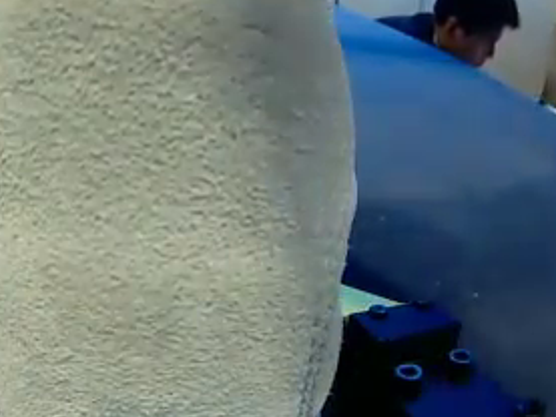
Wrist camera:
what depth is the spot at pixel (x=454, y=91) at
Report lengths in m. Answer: 0.413
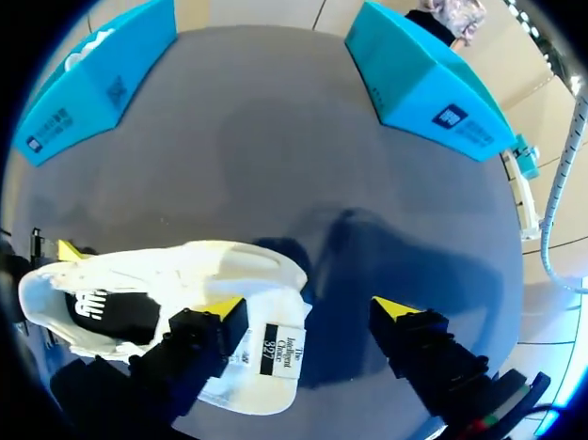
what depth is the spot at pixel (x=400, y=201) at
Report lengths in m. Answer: 0.232
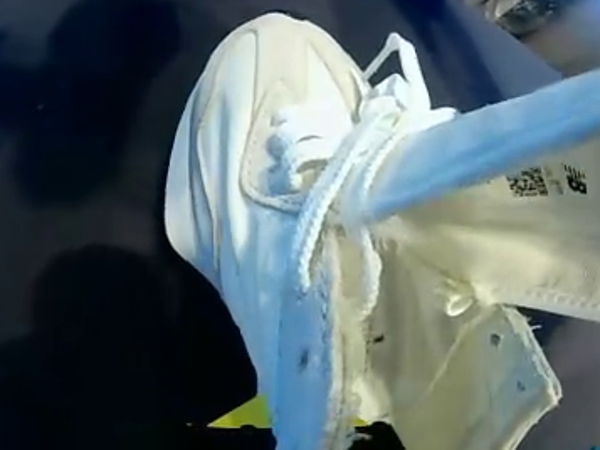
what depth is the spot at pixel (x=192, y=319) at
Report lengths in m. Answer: 0.172
